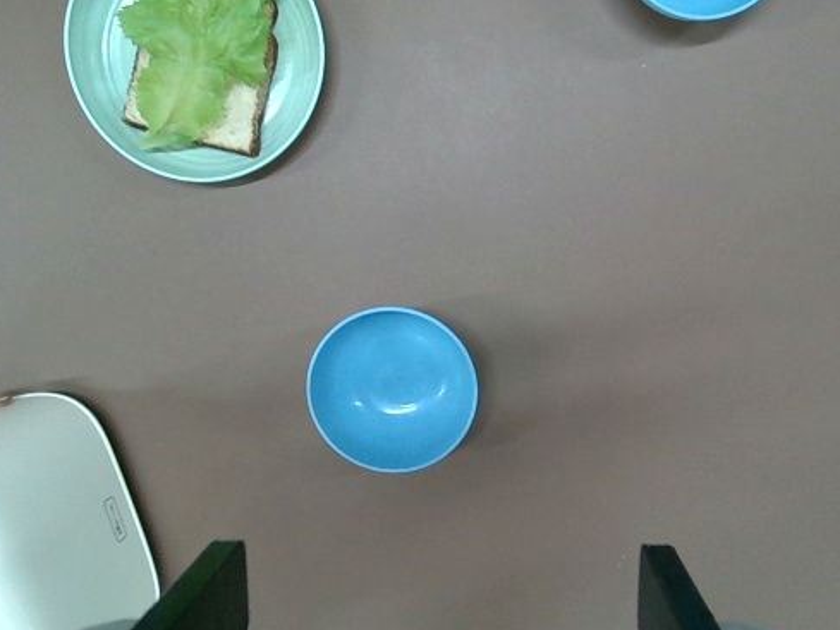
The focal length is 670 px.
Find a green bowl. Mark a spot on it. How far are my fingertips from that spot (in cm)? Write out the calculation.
Where the fingertips would meet: at (446, 559), depth ≈ 16.4 cm
Green bowl: at (98, 52), depth ≈ 51.9 cm
Forward = object depth − fingertip depth = 51.9 − 16.4 = 35.5 cm
Right of the fingertips ≈ -29.6 cm
Down from the fingertips ≈ -26.3 cm
Distance = √(forward² + right² + down²) = √(35.5² + (-29.6)² + (-26.3)²) = 53.2 cm
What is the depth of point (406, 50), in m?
0.535
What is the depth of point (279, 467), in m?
0.587
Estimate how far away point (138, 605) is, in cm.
56.4
